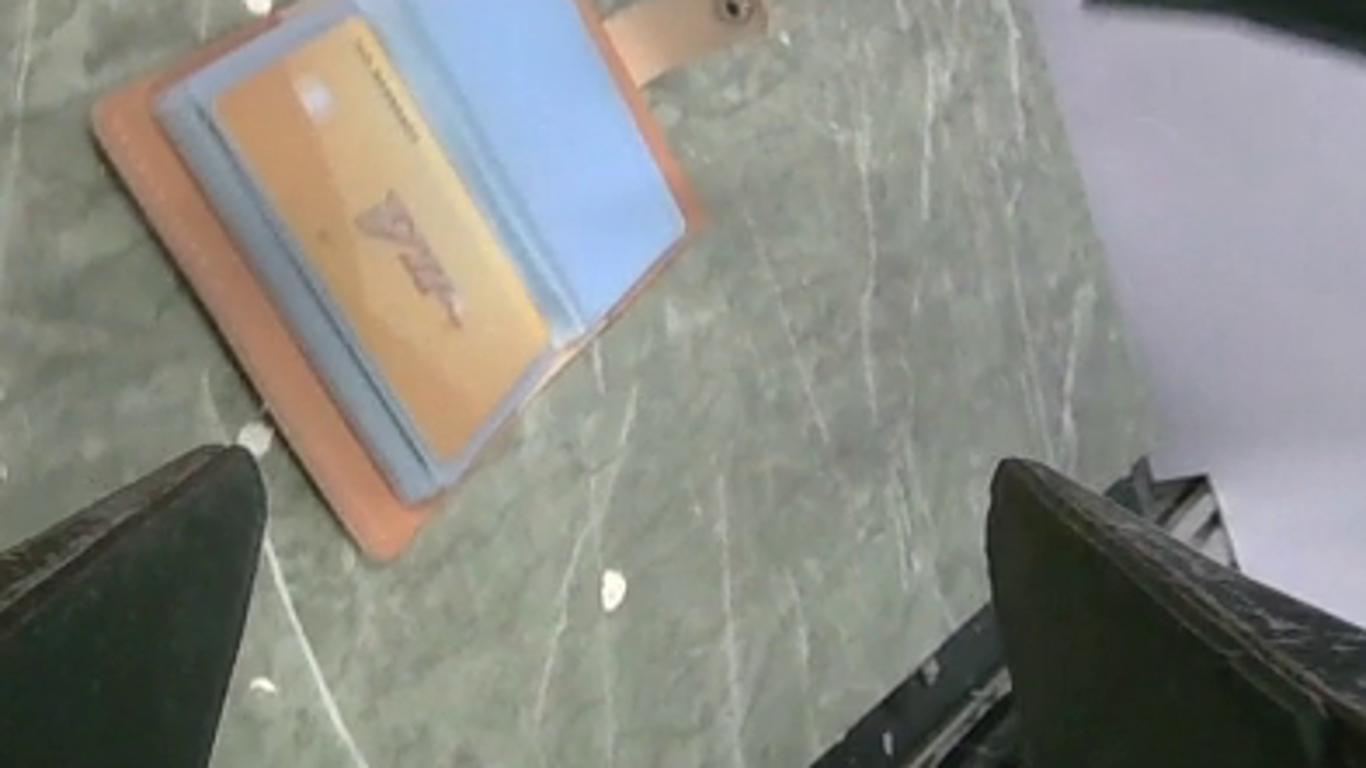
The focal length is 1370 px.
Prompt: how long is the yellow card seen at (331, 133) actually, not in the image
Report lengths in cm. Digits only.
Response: 8.5

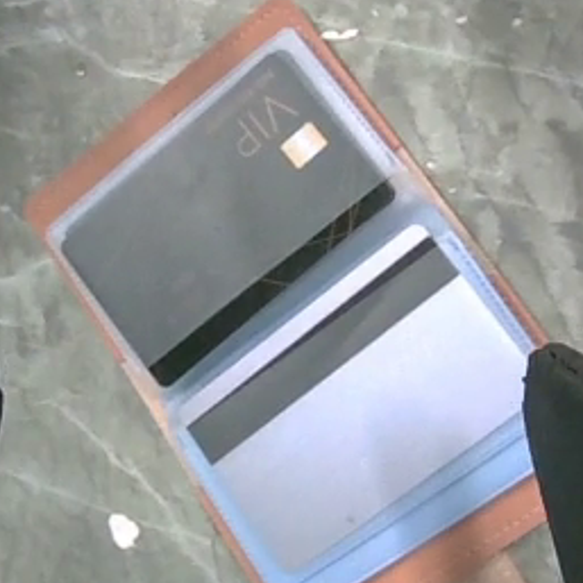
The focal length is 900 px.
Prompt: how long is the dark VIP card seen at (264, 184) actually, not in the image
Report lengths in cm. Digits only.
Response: 8.7

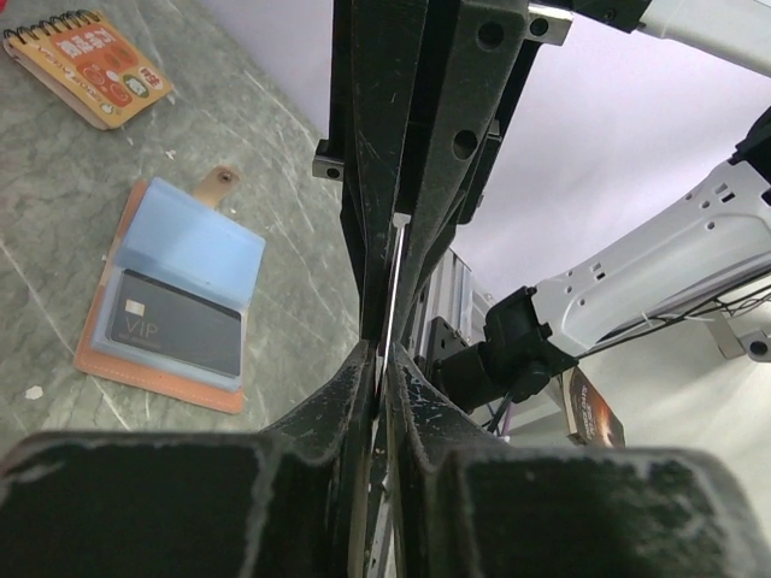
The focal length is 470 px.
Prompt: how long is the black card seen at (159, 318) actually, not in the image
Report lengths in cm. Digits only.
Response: 8.4

